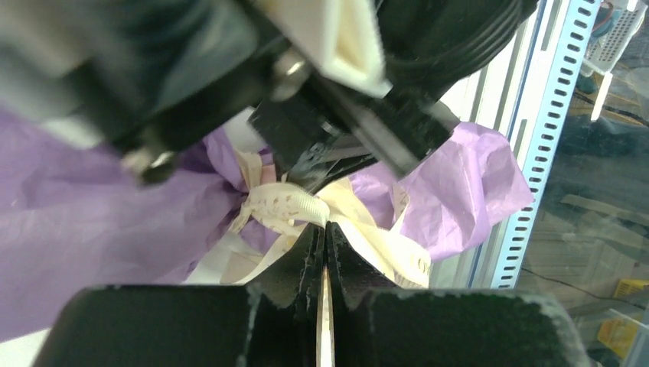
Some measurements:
Between the spot at pixel (531, 79) and the spot at pixel (40, 271), what's the distance? Use centimetres. Answer in JSON. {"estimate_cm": 39.7}
Please identify which of the spot at pixel (318, 49) and the spot at pixel (545, 89) is nearest the camera. Answer in JSON. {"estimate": "spot at pixel (318, 49)"}
Does the spot at pixel (342, 76) fall at a range of less than 10cm from the camera? Answer in JSON. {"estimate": true}
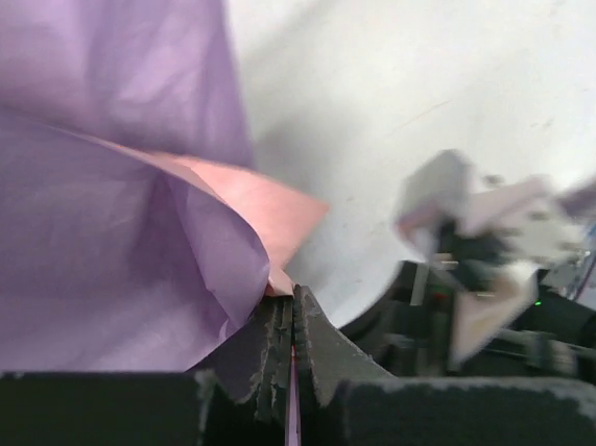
Between the spot at pixel (540, 244) and the spot at pixel (162, 118), what's the distance? Use centimetres. Answer in JSON. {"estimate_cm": 15.4}
Please identify which of the spot at pixel (162, 118) and the spot at pixel (366, 173) is nearest the camera. Answer in JSON. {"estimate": "spot at pixel (162, 118)"}
Does the spot at pixel (540, 244) fall at a range of less than 30cm from the camera? Answer in JSON. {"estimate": true}
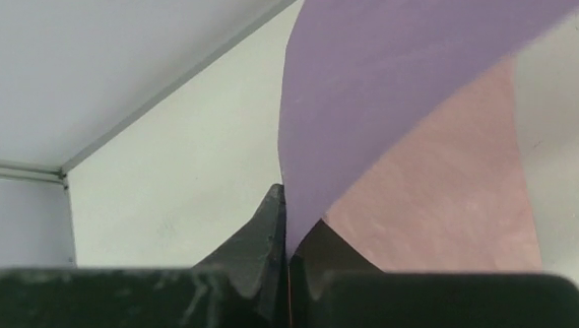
Between the spot at pixel (63, 262) and the spot at pixel (180, 133), what's the distance? Use centimetres. Answer in JSON. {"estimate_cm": 43.7}
Please identify which of the spot at pixel (151, 195) and the spot at pixel (63, 262) is nearest the camera. Answer in JSON. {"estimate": "spot at pixel (151, 195)"}
Does the spot at pixel (92, 25) fall at a range of less than 150cm from the camera? Answer in JSON. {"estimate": true}
